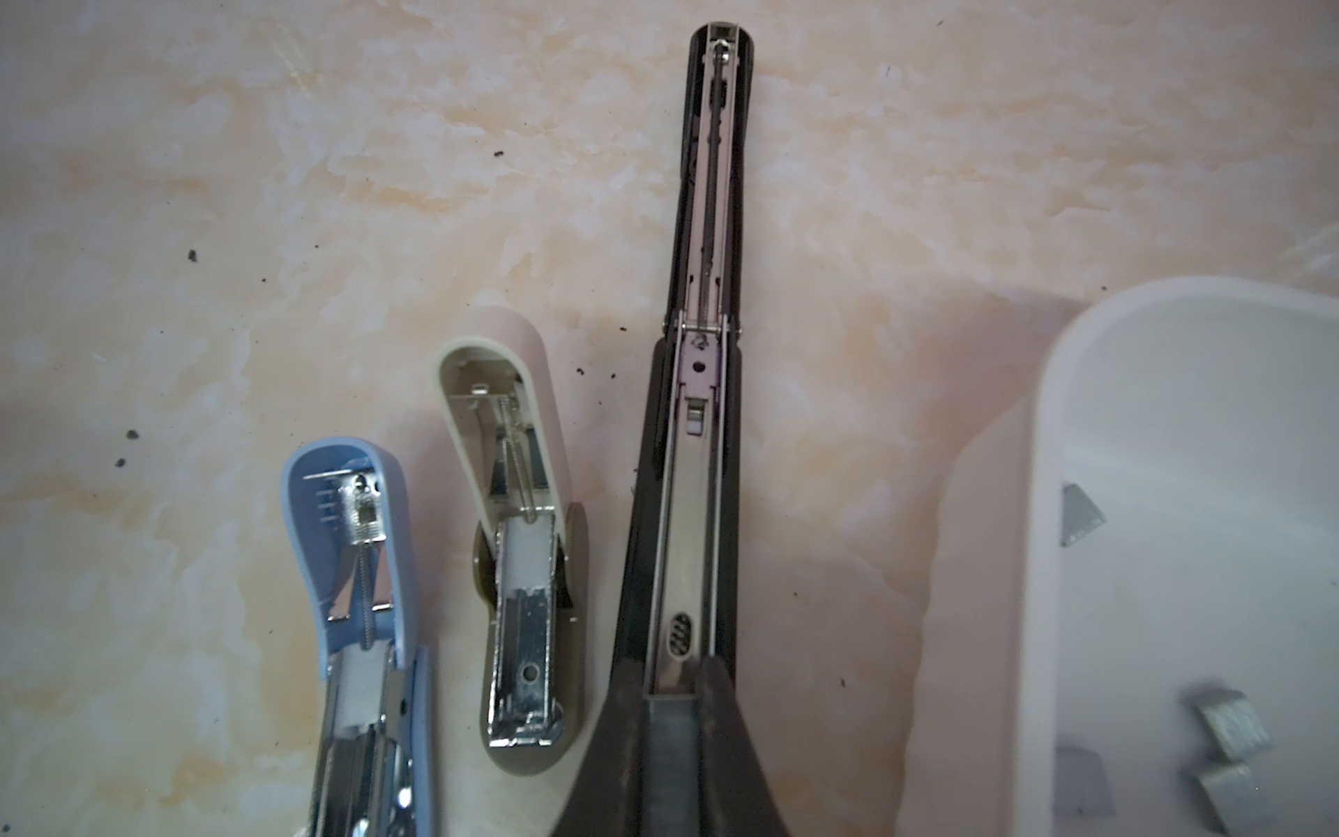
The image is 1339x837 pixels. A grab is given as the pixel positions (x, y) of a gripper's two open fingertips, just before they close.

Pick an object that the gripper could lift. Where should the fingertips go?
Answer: [[439, 438], [594, 437]]

